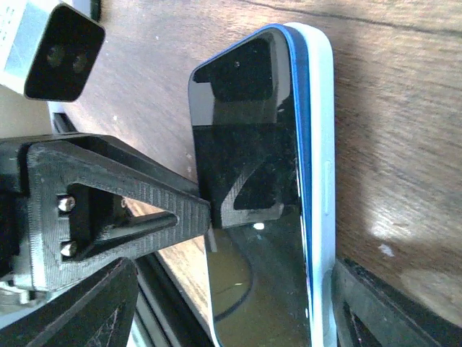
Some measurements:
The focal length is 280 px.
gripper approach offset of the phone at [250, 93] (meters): 0.035
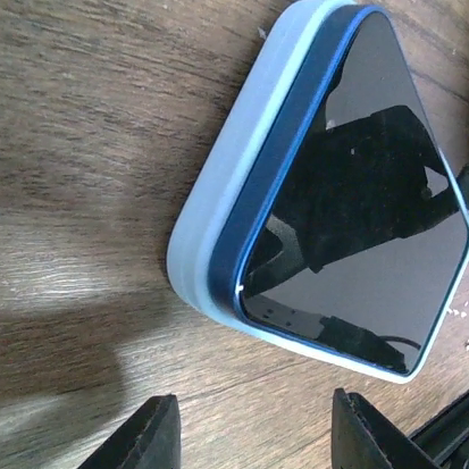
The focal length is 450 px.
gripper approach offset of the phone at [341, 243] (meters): 0.027
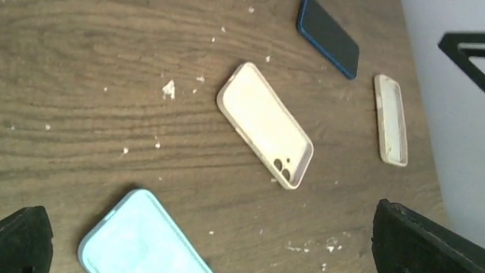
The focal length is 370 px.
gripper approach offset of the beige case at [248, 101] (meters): 0.312
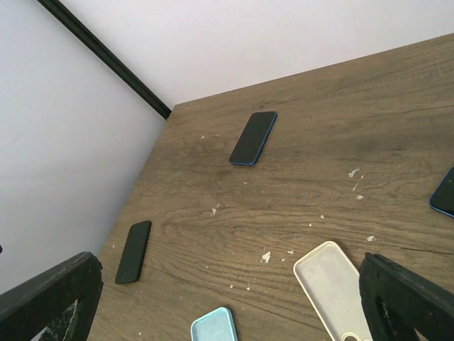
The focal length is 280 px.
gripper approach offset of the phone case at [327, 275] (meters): 0.218
